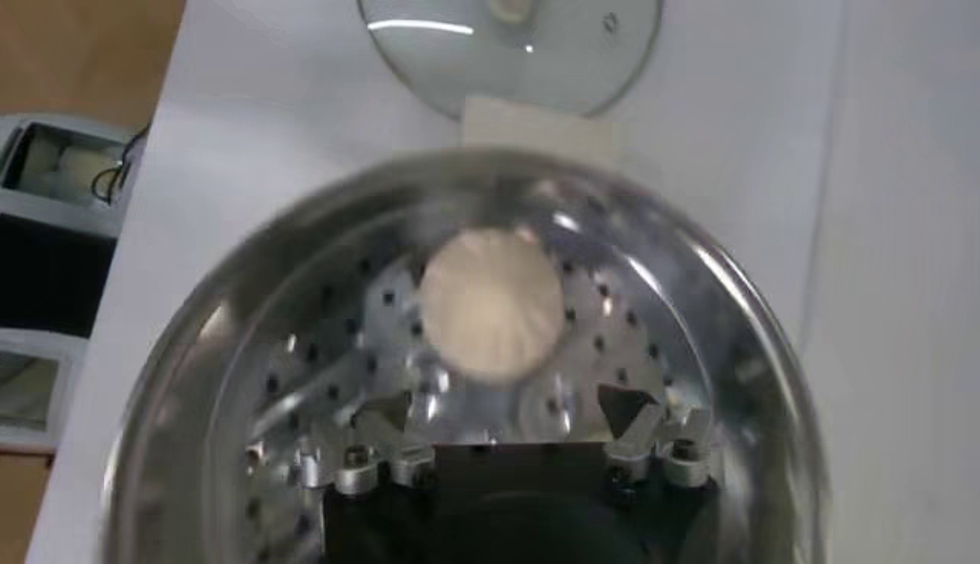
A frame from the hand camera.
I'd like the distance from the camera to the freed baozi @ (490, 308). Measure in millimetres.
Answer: 236 mm.
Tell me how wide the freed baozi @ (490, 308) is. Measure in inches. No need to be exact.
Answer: 3 in wide.
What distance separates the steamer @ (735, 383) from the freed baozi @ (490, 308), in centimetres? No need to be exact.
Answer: About 13 cm apart.
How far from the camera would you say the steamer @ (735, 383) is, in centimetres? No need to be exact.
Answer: Roughly 25 cm from the viewpoint.
